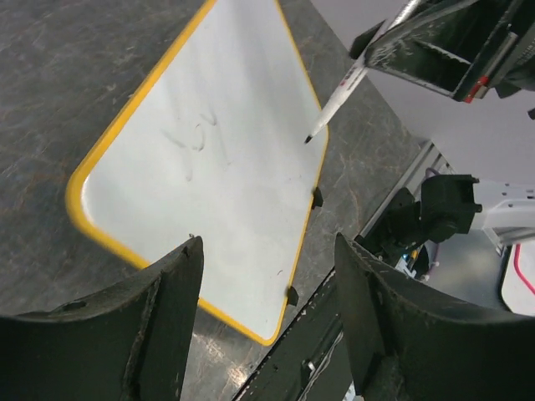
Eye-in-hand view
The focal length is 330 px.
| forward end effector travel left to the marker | 121 millimeters |
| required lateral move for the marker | Right |
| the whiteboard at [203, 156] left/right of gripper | Left |
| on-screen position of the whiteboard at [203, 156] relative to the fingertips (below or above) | Above |
